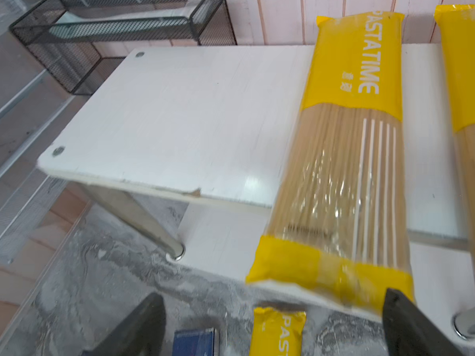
Prompt: For a robot that picked up the top board at (197,118), which way would it carry it to reach the yellow bag at (349,151), left or right in the frame?
Response: right

Prompt: would the gripper's fingertips end up short of the yellow bag at (349,151) after going 20 centimeters forward?
Response: no

Prompt: Would the gripper's fingertips stop short of the top board at (197,118) on a forward move of 10 centimeters?
Response: yes

